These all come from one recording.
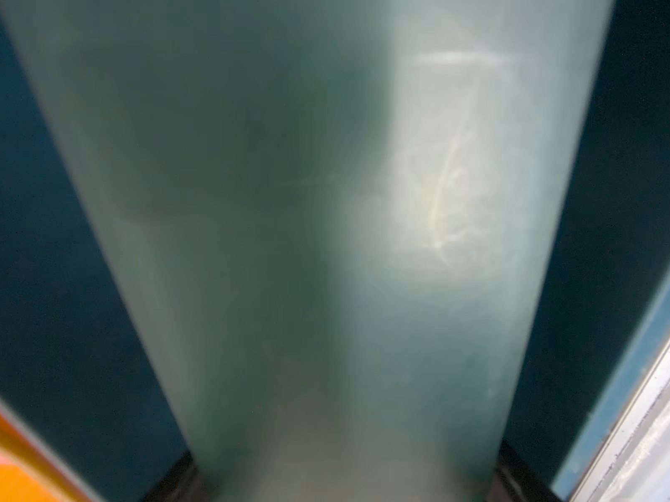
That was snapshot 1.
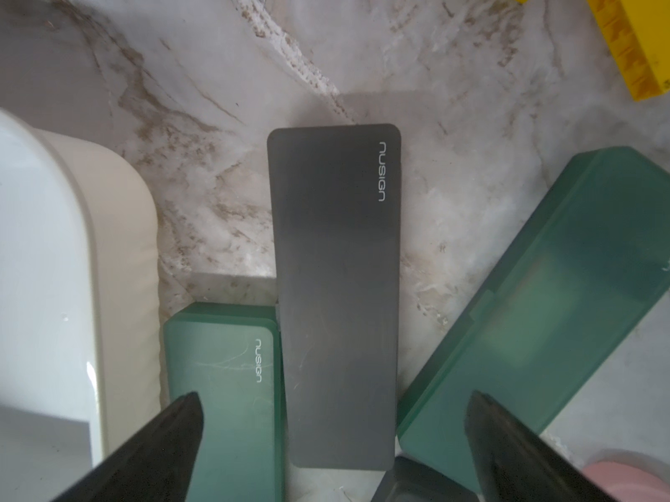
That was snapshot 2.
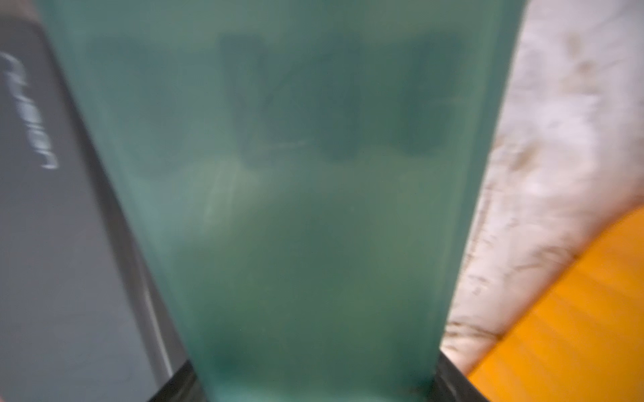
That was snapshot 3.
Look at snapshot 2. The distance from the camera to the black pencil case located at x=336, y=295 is 16.2 centimeters.
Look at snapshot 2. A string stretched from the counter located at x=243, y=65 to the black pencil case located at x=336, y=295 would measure 13.2 centimeters.
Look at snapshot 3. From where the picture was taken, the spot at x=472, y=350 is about 15.0 centimeters away.
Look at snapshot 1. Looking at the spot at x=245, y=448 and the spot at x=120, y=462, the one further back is the spot at x=120, y=462.
